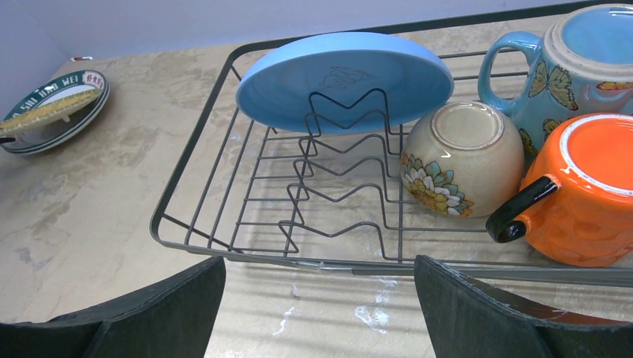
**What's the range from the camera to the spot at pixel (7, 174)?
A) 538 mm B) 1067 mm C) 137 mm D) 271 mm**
A

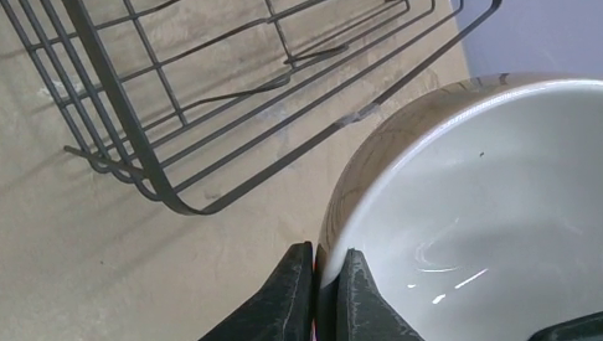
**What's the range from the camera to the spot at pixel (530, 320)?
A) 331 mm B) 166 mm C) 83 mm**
B

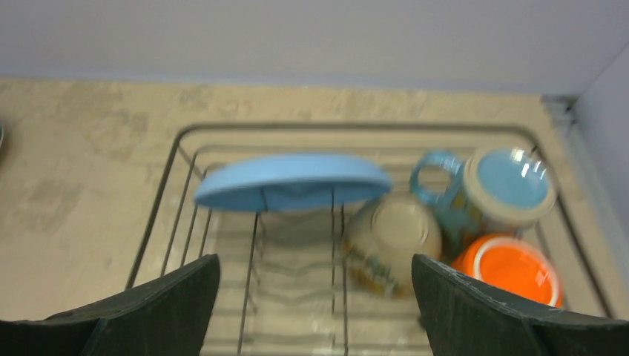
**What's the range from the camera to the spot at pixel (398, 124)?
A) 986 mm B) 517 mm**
B

